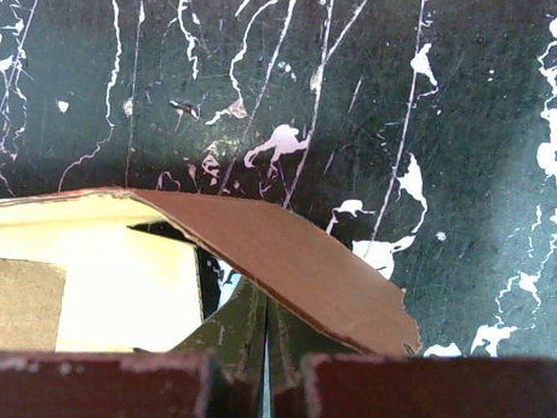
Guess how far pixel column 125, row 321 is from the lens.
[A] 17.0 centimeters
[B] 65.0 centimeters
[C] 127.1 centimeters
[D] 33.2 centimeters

[A] 17.0 centimeters

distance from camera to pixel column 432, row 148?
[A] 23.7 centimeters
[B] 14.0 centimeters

[B] 14.0 centimeters

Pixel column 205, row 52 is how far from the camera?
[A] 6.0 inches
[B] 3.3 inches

[A] 6.0 inches

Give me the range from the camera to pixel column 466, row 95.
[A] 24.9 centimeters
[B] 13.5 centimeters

[B] 13.5 centimeters

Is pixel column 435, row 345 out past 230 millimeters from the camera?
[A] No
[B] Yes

[A] No

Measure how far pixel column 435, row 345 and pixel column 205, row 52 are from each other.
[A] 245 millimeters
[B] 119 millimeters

[B] 119 millimeters

